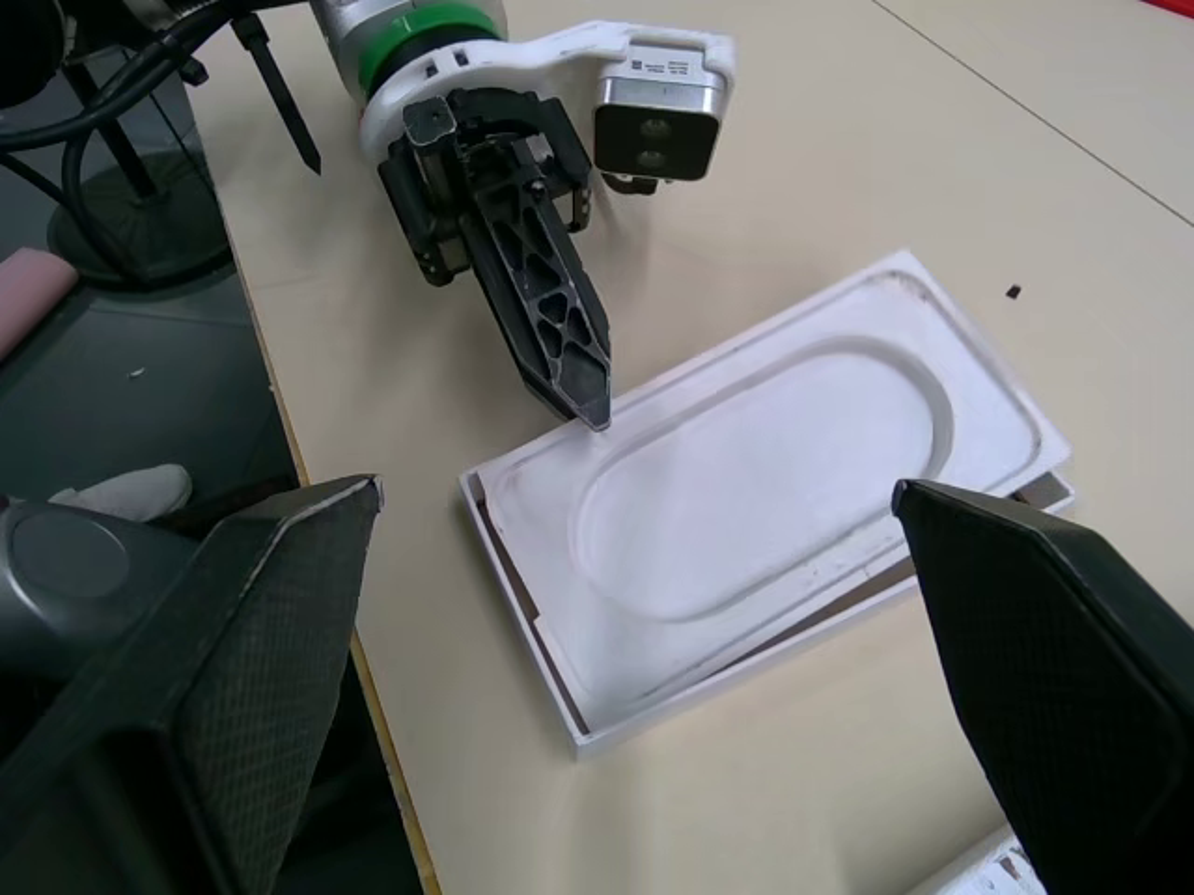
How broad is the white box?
Approximately 3.8 inches
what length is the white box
Approximately 6.8 inches
